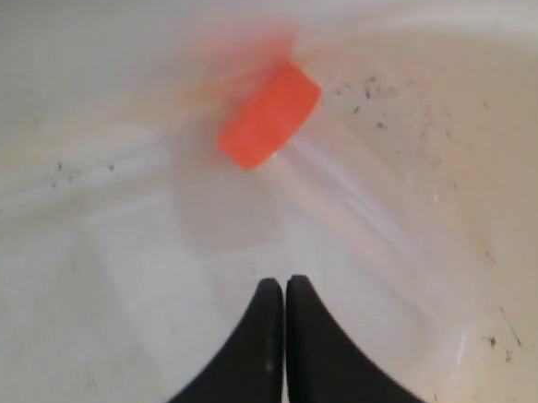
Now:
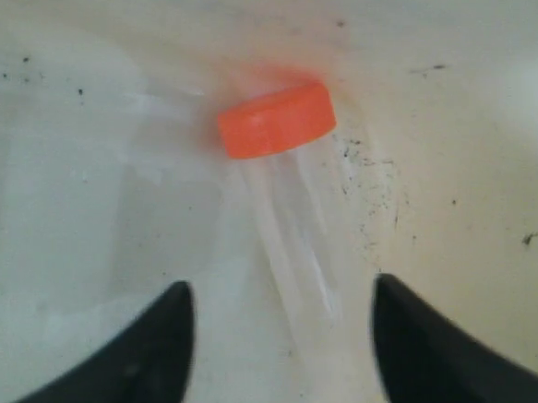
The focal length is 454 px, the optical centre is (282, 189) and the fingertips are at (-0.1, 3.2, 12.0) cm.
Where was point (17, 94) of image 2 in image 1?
[69, 193]
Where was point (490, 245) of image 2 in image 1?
[536, 139]
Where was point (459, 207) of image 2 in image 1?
[492, 108]
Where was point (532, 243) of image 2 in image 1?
out of view
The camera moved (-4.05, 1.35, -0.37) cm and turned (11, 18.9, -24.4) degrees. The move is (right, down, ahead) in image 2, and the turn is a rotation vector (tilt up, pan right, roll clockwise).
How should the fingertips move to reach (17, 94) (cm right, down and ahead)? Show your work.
Same point in image 1: (69, 193)
Lens distortion: small
Corrected for the turn = (69, 193) rotated by (-11, -18.9, 24.4) degrees = (-149, 142)
Shift in x = -149 − 17 = -166 px
Pixels from centre = -149 − 282 = -431 px
Depth = (focal length × move right − pixels from centre × move ahead) ÷ shift = (454 × (-4.05) − (-431) × (-0.37)) ÷ (-166) = (-1838.7 − 159.47) ÷ (-166) = -1998.17 ÷ (-166) = 12.0 cm
Right of the camera = (x − centre x) × depth ÷ focal length = (17 − 282) × 12.0 ÷ 454 = -7.0 cm
Down from the camera = (y − centre y) × depth ÷ focal length = (94 − 189) × 12.0 ÷ 454 = -2.5 cm
From the fingertips = (right, down, depth) − fingertips = (-7.0, -2.5, 12.0) − (-0.1, 3.2, 12.0) = (-6.9, -5.7, 0.0) cm
Would closing now pinch that exact spot? no
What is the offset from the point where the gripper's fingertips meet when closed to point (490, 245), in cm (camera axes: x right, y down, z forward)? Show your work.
Same point in image 1: (536, 139)
Lens distortion: small
Corrected for the turn = (536, 139) rotated by (-11, -18.9, 24.4) degrees = (351, 294)
Shift in x = 351 − 490 = -139 px
Pixels from centre = 351 − 282 = 69 px
Depth = (focal length × move right − pixels from centre × move ahead) ÷ shift = (454 × (-4.05) − 69 × (-0.37)) ÷ (-139) = (-1838.7 − (-25.53)) ÷ (-139) = -1813.17 ÷ (-139) = 13.0 cm
Right of the camera = (x − centre x) × depth ÷ focal length = (490 − 282) × 13.0 ÷ 454 = 6.0 cm
Down from the camera = (y − centre y) × depth ÷ focal length = (245 − 189) × 13.0 ÷ 454 = 1.6 cm
From the fingertips = (right, down, depth) − fingertips = (6.0, 1.6, 13.0) − (-0.1, 3.2, 12.0) = (6.1, -1.6, 1.0) cm
Would closing now pinch that exact spot? no
